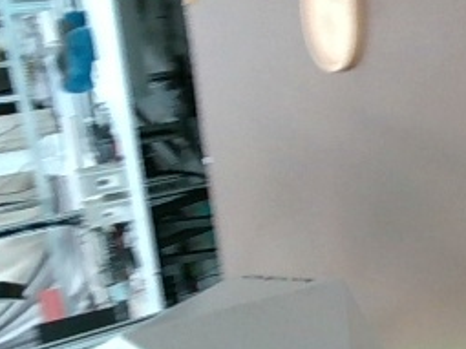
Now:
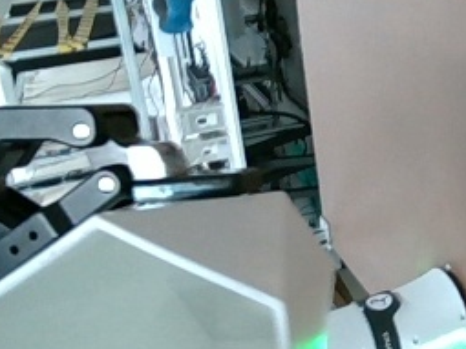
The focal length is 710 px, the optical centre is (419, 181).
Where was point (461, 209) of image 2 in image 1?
[350, 278]
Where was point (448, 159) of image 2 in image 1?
[337, 229]
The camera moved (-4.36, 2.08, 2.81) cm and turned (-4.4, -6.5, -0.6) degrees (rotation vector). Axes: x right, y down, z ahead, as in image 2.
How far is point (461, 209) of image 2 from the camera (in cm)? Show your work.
Match in image 1: (350, 278)
Lens distortion: small
With the camera's turn undone = (350, 278) rotated by (4.4, 6.5, 0.6) degrees = (430, 222)
Shift in x = 430 - 461 = -31 px
Pixels from centre = 430 - 419 = 11 px
Depth = (focal length × move right - pixels from centre × move ahead) / shift = (710 × (-4.36) - 11 × 2.81) / (-31) = (-3095.6 - 30.91) / (-31) = -3126.51 / (-31) = 100.9 cm
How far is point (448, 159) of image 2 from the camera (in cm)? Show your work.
Match in image 1: (337, 229)
Lens distortion: small
With the camera's turn undone = (337, 229) rotated by (4.4, 6.5, 0.6) degrees = (418, 174)
Shift in x = 418 - 448 = -30 px
Pixels from centre = 418 - 419 = -1 px
Depth = (focal length × move right - pixels from centre × move ahead) / shift = (710 × (-4.36) - (-1) × 2.81) / (-30) = (-3095.6 - (-2.81)) / (-30) = -3092.79 / (-30) = 103.1 cm
